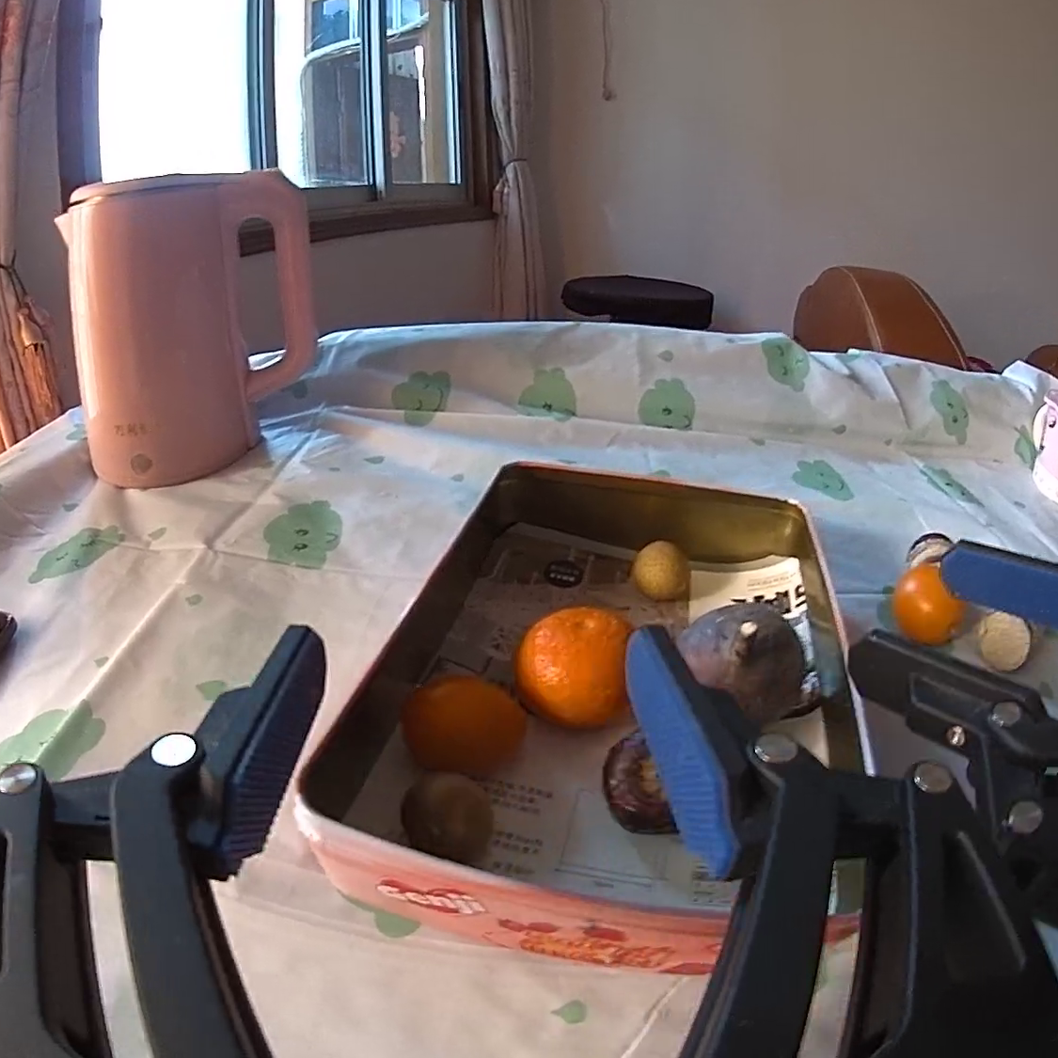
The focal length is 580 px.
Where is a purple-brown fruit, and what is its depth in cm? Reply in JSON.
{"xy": [737, 649], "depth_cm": 15.9}
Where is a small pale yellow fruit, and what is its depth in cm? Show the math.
Pixel: (659, 573)
Opposite edges: (660, 541), (660, 600)
Apparent size = 600 - 541 = 59 px
Real size ≈ 2.6 cm
Distance from the camera = focal length × real size / apparent size = 580 × 2.6 / 59 = 25.6 cm
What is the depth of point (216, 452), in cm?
37.9
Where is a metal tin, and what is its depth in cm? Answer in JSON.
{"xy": [717, 526], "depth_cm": 25.6}
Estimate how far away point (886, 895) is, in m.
0.05
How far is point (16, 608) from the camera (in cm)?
23.7
